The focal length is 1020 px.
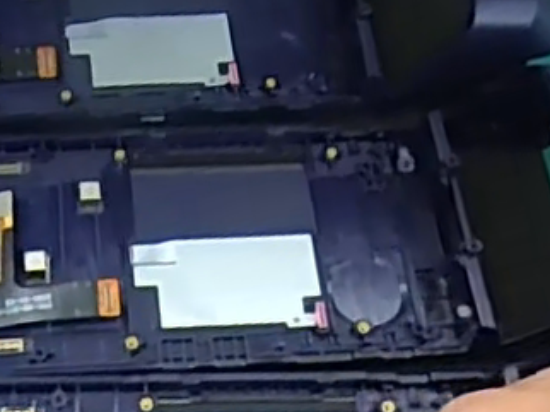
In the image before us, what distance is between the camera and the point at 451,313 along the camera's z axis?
1.050 feet

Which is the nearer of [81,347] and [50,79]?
[81,347]

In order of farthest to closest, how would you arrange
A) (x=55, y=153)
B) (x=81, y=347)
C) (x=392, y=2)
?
(x=392, y=2), (x=55, y=153), (x=81, y=347)

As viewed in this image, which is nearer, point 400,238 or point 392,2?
point 400,238

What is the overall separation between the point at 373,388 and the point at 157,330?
65mm

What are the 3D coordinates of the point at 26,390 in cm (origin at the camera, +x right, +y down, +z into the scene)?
(-7.0, 5.2, 28.4)

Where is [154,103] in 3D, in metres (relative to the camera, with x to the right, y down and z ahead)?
(-0.040, -0.034, 0.338)

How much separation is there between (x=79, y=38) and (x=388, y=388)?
0.513 feet

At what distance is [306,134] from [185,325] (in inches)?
3.12

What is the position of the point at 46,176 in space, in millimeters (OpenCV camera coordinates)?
(-72, -9, 319)

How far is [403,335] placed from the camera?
1.018 feet

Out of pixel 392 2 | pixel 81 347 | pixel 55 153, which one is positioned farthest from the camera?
pixel 392 2

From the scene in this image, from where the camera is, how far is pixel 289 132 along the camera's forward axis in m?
0.34

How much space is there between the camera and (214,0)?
36.5 centimetres

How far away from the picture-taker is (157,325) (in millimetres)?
300

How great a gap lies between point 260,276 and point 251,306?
0.035ft

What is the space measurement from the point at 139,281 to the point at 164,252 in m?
0.01

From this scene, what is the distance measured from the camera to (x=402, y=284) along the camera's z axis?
32.0 centimetres

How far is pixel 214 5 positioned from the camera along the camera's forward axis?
1.194ft

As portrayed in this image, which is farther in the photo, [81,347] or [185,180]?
[185,180]

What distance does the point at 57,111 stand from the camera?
330 millimetres

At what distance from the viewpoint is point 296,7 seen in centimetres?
36.6

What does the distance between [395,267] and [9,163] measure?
12.6cm
